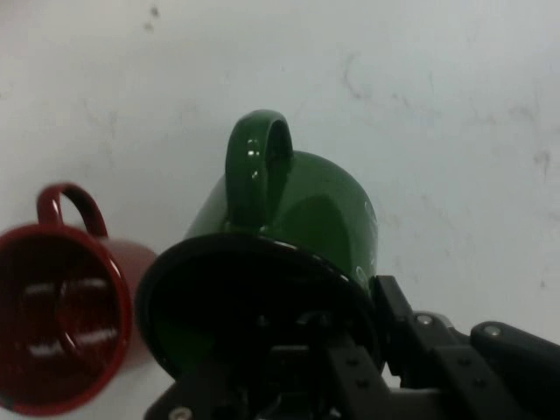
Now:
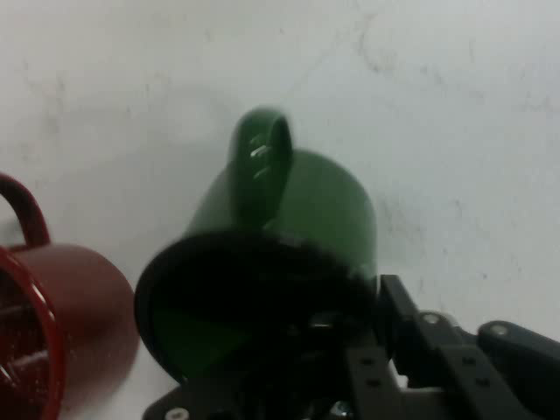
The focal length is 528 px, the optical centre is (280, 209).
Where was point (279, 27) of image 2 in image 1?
[282, 67]
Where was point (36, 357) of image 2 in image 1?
[96, 330]
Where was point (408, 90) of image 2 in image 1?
[383, 112]
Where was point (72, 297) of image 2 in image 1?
[133, 272]
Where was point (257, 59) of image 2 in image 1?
[265, 92]
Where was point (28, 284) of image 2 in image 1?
[107, 260]
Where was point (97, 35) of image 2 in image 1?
[141, 77]
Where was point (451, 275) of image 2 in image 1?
[421, 254]
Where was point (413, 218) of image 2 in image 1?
[390, 210]
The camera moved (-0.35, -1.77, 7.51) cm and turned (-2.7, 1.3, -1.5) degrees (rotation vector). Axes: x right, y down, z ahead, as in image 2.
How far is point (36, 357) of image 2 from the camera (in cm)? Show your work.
Same point in image 1: (96, 330)
Lens distortion: small
With the camera's turn undone = (96, 330) rotated by (2.7, -1.3, 1.5) degrees = (81, 300)
Disparity in y = 300 - 357 = -57 px
Pixels from centre = 300 - 209 = 91 px
Depth = (focal length * move down - pixels from centre * move ahead) / disparity = (528 * (-1.77) - 91 * 7.51) / (-57) = (-934.56 - 683.41) / (-57) = -1617.97 / (-57) = 28.4 cm
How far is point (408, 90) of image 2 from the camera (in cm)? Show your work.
Same point in image 1: (383, 112)
Lens distortion: small
With the camera's turn undone = (383, 112) rotated by (2.7, -1.3, 1.5) degrees = (374, 89)
Disparity in x = 374 - 408 = -34 px
Pixels from centre = 374 - 280 = 94 px
Depth = (focal length * move right - pixels from centre * move ahead) / disparity = (528 * (-0.35) - 94 * 7.51) / (-34) = (-184.8 - 705.94) / (-34) = -890.74 / (-34) = 26.2 cm
